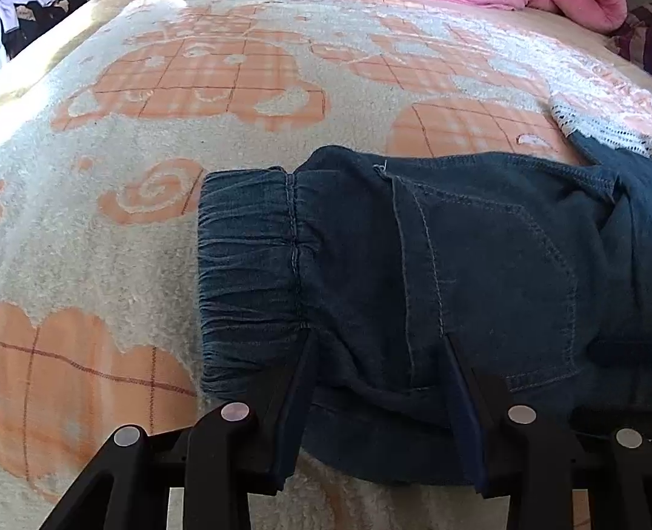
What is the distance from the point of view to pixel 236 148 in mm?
235

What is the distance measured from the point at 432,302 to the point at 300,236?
0.181 feet

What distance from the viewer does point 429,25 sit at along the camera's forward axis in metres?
0.462

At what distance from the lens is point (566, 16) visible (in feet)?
2.972

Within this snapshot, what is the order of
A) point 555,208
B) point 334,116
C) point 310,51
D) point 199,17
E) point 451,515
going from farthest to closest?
point 199,17
point 310,51
point 334,116
point 555,208
point 451,515

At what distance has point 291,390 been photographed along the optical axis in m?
0.091

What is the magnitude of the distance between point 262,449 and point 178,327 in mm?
95

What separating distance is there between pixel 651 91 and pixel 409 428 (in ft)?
3.054

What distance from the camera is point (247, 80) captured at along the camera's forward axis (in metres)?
0.294

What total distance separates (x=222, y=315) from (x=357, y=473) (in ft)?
0.244

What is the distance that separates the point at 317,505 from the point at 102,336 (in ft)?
0.379

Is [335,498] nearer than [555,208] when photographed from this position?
Yes

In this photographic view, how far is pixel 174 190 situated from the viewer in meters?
0.205

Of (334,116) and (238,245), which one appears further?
(334,116)

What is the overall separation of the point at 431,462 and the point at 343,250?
3.29 inches

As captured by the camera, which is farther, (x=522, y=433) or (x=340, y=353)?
(x=340, y=353)

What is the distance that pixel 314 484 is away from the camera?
0.396 ft

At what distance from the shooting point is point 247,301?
0.424ft

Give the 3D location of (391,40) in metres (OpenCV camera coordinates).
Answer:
(0.073, -0.277, 0.395)

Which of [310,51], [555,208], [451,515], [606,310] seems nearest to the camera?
[451,515]

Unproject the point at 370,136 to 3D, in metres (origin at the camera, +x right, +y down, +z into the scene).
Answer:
(0.030, -0.091, 0.254)

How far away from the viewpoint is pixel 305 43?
1.179 feet

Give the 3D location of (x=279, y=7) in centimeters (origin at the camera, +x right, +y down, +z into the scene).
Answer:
(-8.4, -37.9, 45.7)
